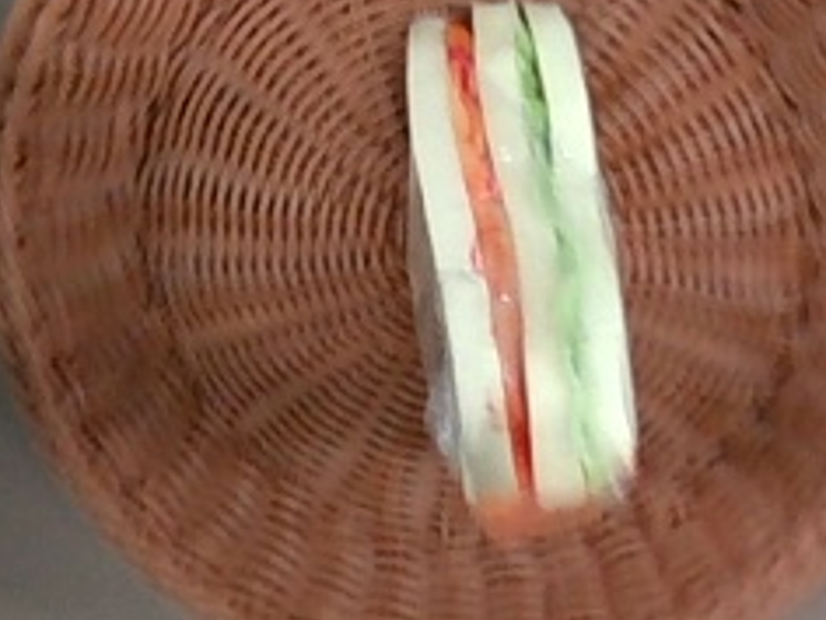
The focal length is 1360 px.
Which side edge of the image, left or right, would the round reddish-brown basket located at [194, 141] reach first if pushed sideways along the shortest route out? Answer: left
Which of the sandwich located at [512, 253] or the round reddish-brown basket located at [194, 141] would throw a shadow covering more area if both stood equally far from a single light? Answer: the round reddish-brown basket
Is the statement that the round reddish-brown basket located at [194, 141] outsizes the sandwich located at [512, 253] in real life untrue? Answer: no
